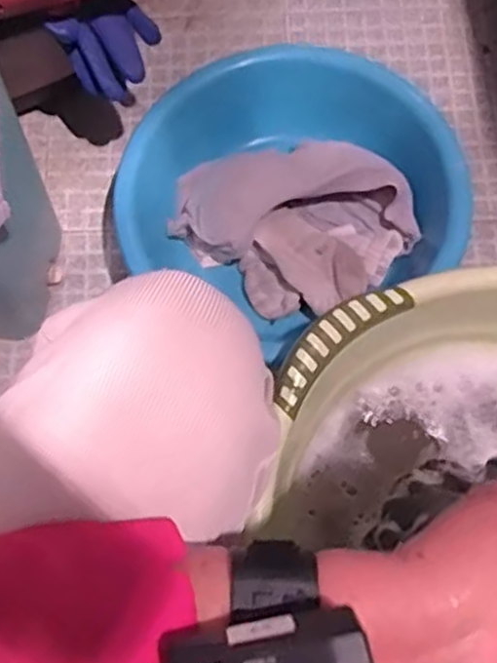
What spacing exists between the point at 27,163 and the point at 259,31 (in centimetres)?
38.9

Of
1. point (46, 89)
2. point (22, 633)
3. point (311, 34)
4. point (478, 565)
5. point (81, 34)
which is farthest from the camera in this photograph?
point (311, 34)

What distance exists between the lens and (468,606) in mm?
303

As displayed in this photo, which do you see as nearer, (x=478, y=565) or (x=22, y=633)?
(x=22, y=633)

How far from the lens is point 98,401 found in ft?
1.096

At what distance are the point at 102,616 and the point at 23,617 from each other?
0.030 meters

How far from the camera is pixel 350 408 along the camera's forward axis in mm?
719

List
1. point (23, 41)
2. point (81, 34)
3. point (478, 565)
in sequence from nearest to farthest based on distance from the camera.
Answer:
1. point (478, 565)
2. point (81, 34)
3. point (23, 41)

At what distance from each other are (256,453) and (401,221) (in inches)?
17.59

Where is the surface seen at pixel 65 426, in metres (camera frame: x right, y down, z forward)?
(-0.086, 0.044, 0.336)

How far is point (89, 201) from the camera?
84.5cm

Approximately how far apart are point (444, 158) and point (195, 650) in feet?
1.907

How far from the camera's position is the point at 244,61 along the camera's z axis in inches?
30.09

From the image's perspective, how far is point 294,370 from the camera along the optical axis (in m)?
0.606

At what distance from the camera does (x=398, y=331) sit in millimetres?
652

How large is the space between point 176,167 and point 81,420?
0.517 metres

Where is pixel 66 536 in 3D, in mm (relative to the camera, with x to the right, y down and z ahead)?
(-79, 89, 313)

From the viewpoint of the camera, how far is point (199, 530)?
356 millimetres

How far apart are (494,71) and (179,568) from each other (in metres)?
0.813

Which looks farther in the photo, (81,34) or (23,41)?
(23,41)

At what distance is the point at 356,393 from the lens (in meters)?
0.726

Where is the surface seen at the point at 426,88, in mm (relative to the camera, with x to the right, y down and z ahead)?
(216, -300, 908)

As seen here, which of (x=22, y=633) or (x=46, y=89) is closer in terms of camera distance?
(x=22, y=633)
